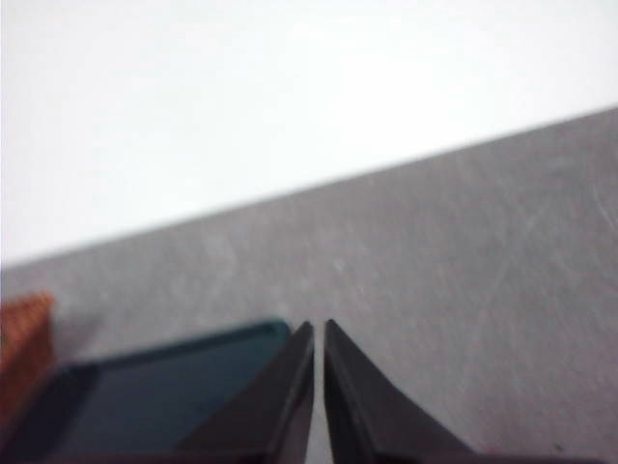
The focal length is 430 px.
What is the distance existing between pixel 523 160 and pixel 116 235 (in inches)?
27.35

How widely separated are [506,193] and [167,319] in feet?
1.423

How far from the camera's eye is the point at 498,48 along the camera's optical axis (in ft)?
2.112

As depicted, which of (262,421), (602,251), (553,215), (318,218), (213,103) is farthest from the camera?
(213,103)

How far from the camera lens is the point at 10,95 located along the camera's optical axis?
0.691 meters

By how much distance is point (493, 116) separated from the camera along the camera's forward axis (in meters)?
0.691

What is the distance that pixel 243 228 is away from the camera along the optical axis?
0.672m

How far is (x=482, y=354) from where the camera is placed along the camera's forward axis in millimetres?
332

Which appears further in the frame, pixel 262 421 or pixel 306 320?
pixel 306 320

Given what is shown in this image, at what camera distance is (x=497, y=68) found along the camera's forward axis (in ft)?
2.154

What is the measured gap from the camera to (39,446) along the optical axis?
1.229 ft

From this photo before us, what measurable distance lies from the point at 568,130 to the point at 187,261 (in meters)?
0.598

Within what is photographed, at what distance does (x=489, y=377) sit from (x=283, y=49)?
1.744 ft

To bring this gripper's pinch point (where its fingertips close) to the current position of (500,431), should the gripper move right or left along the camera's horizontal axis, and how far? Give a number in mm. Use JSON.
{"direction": "right", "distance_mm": 114}

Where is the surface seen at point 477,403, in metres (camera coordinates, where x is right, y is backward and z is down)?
(0.109, -0.297, 0.117)

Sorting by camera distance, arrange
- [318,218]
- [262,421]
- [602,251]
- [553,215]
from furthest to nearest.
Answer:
[318,218], [553,215], [602,251], [262,421]

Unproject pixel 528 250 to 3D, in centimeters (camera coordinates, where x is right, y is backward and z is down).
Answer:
(20.7, -42.9, 2.0)

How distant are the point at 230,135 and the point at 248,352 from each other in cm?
41.7

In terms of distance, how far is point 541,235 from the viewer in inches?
17.50

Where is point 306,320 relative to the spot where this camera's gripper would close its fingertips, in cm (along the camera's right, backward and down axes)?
(-1.1, -30.6, 5.9)

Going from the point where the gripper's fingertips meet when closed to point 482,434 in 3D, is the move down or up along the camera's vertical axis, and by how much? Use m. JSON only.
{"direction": "down", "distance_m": 0.099}

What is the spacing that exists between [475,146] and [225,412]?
2.323 feet

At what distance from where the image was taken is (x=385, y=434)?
0.231 ft

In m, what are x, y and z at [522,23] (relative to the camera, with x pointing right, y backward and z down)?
(0.295, -0.627, -0.297)

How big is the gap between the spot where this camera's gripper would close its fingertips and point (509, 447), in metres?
0.209

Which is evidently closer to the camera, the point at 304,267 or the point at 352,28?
the point at 304,267

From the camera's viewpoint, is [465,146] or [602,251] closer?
[602,251]
